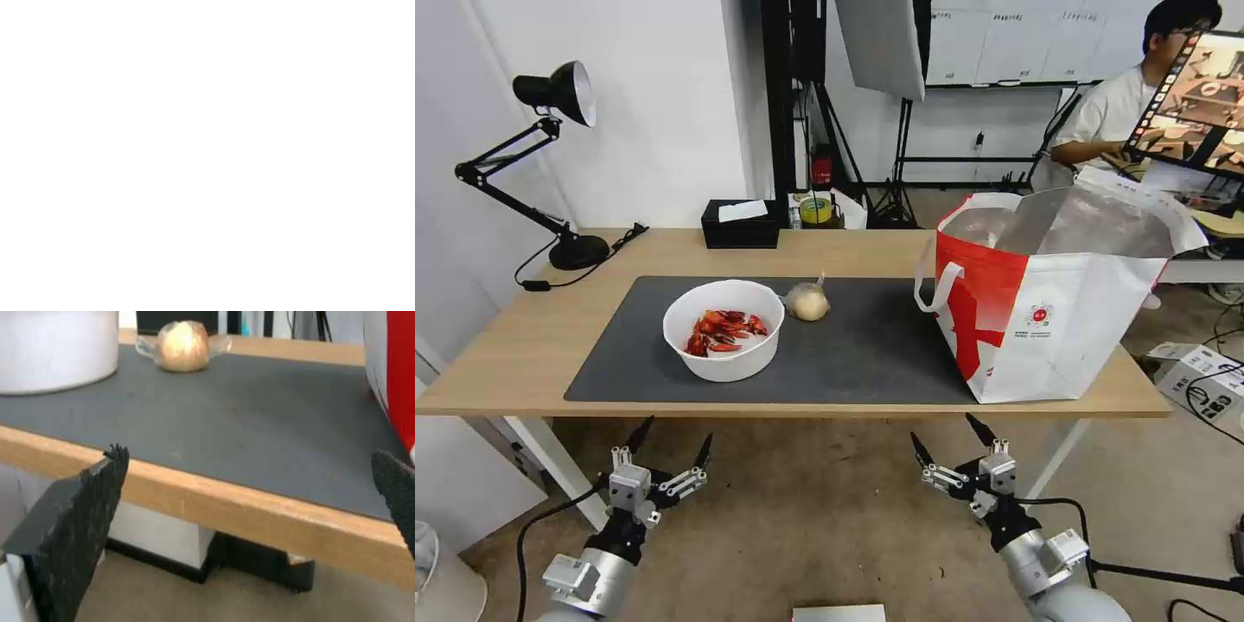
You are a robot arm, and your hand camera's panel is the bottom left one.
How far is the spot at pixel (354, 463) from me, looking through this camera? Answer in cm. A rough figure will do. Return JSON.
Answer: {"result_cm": 26}
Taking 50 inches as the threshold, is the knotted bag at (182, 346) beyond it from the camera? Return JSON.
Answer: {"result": false}
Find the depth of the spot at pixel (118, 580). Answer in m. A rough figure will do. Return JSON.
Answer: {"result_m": 1.29}
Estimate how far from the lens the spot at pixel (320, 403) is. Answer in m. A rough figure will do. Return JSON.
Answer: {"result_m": 0.38}
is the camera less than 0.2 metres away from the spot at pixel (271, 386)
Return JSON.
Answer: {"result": false}
